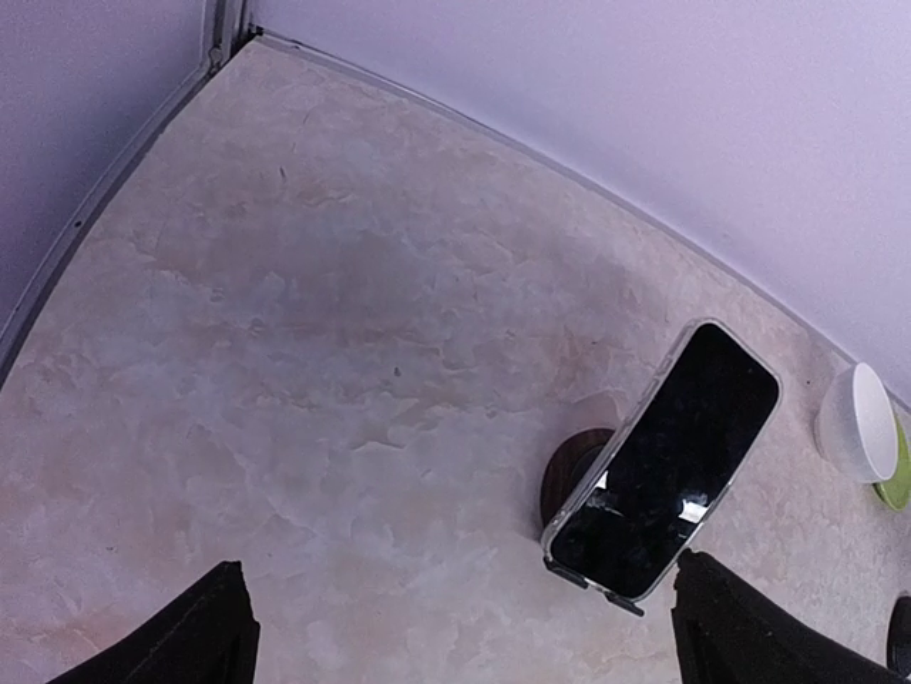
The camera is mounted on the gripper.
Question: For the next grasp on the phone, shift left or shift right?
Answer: Right

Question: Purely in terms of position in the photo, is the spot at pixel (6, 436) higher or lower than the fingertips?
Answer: Higher

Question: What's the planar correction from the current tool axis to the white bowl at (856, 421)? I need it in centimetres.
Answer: 35.1 cm to the right, 12.5 cm down

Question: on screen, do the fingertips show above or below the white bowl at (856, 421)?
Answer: Below

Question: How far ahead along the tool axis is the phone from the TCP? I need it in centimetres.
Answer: 12.0 cm

